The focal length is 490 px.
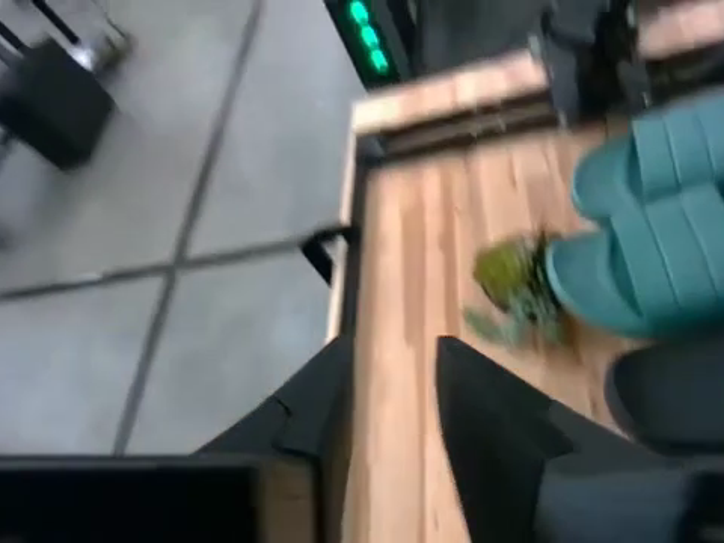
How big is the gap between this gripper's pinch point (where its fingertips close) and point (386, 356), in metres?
0.536

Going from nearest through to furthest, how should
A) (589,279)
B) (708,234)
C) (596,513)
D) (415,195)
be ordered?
(596,513), (708,234), (589,279), (415,195)

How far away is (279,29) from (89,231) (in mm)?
1755

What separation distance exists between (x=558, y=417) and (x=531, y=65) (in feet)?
2.797

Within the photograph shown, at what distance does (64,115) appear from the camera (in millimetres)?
3082

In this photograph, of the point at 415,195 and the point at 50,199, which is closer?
the point at 415,195

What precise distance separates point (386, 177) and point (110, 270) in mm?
2228

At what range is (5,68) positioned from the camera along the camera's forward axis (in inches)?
122.03

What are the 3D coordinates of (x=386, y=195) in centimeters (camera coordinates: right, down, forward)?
(4.0, -12.2, 78.6)

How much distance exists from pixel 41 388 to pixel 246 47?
2.381 m

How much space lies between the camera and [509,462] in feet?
0.219

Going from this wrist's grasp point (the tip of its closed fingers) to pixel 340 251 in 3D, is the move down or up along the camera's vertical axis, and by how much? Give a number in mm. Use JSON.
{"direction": "up", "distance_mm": 51}

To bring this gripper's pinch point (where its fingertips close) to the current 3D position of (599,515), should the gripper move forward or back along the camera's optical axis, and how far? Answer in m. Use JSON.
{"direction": "back", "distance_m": 0.062}

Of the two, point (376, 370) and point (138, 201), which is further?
point (138, 201)

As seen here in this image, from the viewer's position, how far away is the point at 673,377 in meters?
0.337

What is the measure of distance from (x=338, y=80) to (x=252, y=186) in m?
0.752

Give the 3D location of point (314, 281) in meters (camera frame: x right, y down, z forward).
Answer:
(-0.190, 0.039, 1.960)

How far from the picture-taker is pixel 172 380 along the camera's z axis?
199.0cm

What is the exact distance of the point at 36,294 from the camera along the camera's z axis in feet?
8.953

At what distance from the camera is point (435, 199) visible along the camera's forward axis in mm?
742

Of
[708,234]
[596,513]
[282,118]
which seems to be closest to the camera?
[596,513]

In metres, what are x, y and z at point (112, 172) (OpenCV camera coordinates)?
(-1.591, -0.630, 3.094)

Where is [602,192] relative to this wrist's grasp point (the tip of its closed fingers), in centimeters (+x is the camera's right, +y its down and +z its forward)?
(20.5, -9.0, 32.5)

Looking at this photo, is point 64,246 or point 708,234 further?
point 64,246

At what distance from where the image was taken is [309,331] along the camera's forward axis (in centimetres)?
184.6

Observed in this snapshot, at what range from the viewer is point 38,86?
2.945 metres

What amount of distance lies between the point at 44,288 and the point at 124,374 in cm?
102.7
